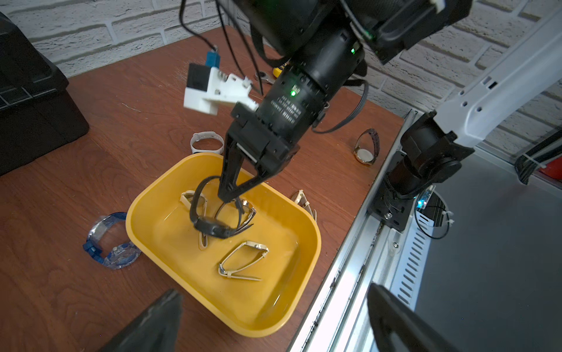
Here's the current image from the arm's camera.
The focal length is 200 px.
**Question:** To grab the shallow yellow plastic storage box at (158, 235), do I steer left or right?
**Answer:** Left

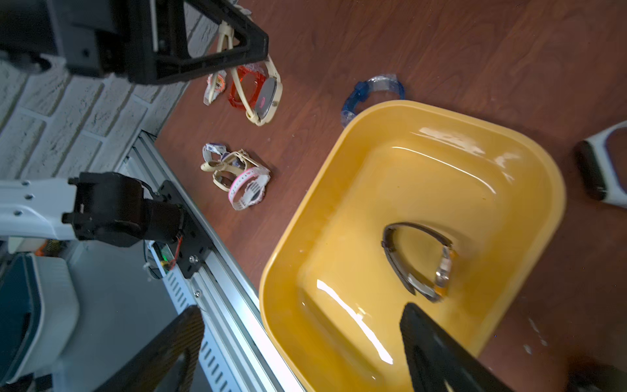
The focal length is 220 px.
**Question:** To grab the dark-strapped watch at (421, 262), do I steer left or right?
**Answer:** Right

